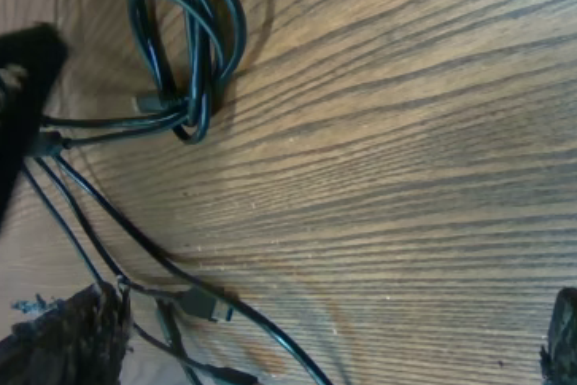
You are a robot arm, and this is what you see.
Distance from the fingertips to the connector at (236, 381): 24.2cm.
